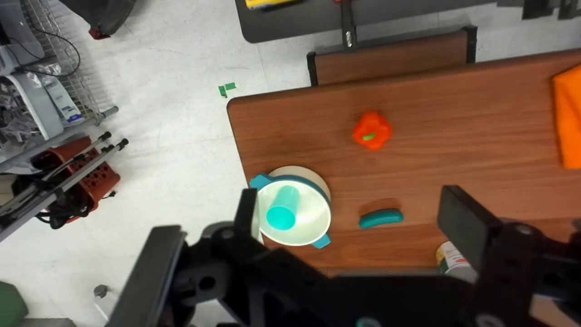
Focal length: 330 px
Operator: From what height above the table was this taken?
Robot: roughly 18.5 inches
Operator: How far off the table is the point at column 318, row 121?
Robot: roughly 0.0 inches
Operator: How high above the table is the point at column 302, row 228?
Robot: roughly 1.7 inches
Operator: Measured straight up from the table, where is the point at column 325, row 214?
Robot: roughly 2.2 inches
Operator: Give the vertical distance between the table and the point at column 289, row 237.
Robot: roughly 1.9 inches
